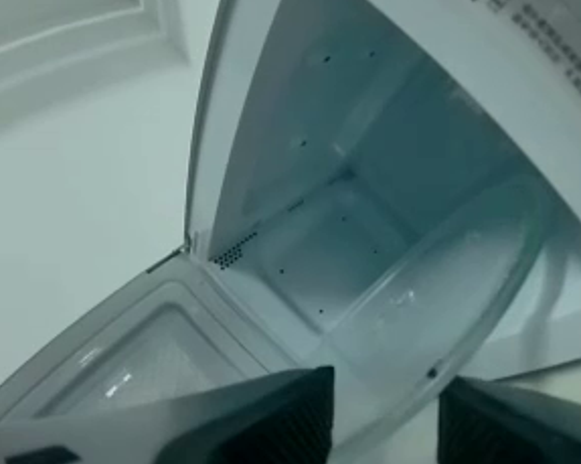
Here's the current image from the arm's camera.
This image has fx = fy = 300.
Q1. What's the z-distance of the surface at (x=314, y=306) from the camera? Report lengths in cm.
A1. approximately 35 cm

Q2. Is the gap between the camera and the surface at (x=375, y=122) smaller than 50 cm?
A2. yes

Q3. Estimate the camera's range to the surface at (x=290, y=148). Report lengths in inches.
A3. approximately 12 in

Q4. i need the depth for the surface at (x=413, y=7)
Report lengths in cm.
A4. approximately 8 cm

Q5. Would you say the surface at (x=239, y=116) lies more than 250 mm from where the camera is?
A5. no

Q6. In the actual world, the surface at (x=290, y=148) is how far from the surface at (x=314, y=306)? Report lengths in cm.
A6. approximately 18 cm

